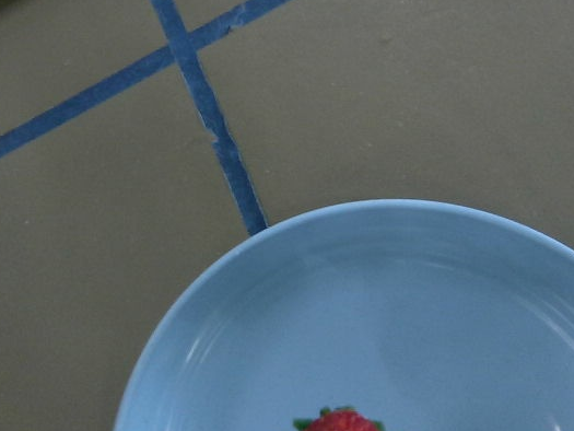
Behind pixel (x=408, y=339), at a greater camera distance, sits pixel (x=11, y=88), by 5.6 cm.
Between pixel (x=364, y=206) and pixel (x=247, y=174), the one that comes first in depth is pixel (x=364, y=206).
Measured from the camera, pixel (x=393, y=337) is 18.6 cm away.
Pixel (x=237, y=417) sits 19.5 cm from the camera.
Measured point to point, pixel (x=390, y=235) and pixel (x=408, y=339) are 3.9 cm apart.
